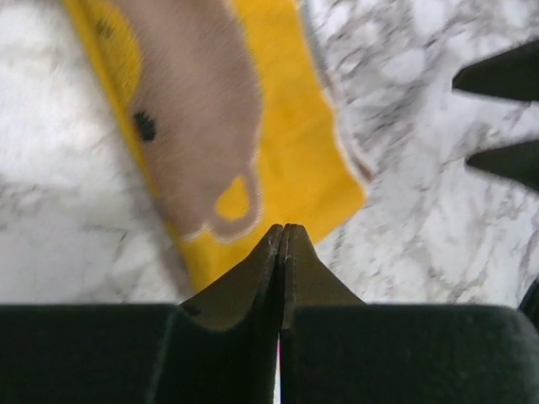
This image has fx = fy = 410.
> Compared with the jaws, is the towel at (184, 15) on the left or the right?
left
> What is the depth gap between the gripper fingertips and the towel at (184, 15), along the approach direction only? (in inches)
3.3 in
